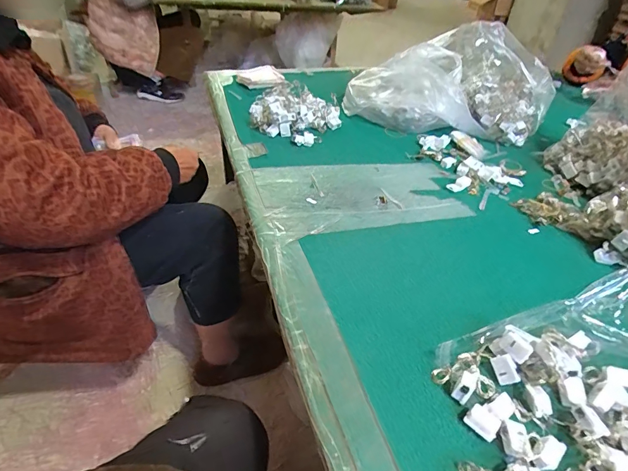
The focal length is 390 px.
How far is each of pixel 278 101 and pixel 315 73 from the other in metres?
0.33

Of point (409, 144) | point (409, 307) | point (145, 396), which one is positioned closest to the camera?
point (409, 307)

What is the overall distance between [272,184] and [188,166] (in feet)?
0.66

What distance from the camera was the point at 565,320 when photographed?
1.397 ft

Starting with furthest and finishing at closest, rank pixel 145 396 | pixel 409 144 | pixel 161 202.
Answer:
pixel 145 396
pixel 409 144
pixel 161 202

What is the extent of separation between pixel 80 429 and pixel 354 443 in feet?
2.66

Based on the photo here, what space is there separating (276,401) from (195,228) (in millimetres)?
515

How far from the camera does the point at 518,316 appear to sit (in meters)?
0.43

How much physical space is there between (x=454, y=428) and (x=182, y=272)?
53.7 centimetres

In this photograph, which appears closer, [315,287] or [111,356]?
[315,287]

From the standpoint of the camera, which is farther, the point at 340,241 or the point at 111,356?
the point at 111,356

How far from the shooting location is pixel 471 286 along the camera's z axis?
49.6 centimetres

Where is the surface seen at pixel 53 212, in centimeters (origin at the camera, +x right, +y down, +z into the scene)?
(-33.9, -3.0, 50.2)

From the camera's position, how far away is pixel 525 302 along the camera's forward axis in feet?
1.56

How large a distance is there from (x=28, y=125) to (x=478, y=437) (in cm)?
65.0

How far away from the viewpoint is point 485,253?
54.7cm

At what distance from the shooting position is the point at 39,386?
95.5 cm

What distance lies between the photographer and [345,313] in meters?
0.46

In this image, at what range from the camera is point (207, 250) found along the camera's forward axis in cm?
69.5

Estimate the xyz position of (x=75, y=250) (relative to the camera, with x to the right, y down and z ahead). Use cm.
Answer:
(-37.8, 2.4, 61.0)

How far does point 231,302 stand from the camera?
0.79 meters

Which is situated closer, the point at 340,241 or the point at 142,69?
the point at 340,241

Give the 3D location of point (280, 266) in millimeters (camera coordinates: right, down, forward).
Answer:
(-44, 41, 508)
